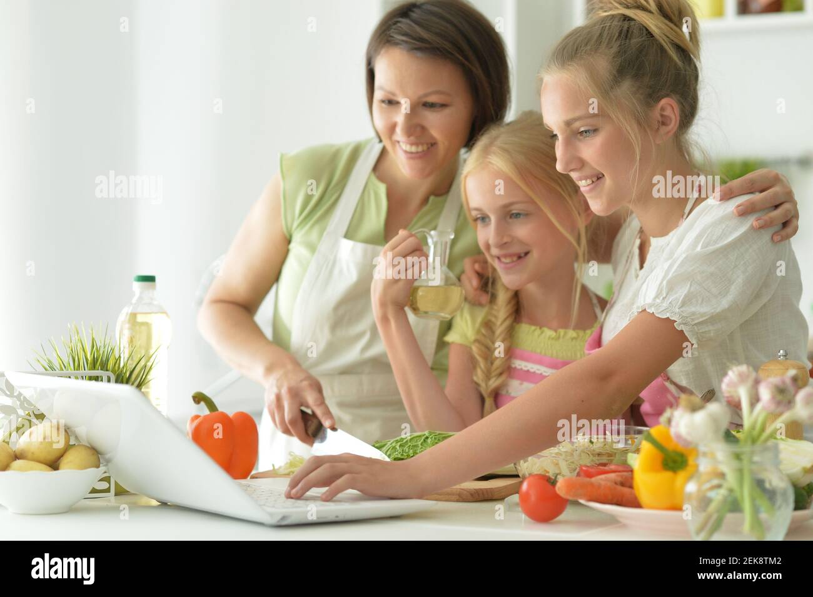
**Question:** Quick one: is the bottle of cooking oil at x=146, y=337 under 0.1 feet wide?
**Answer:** No

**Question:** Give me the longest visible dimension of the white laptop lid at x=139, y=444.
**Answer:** Around 1.1 feet

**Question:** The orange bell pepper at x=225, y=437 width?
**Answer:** Around 0.3 feet

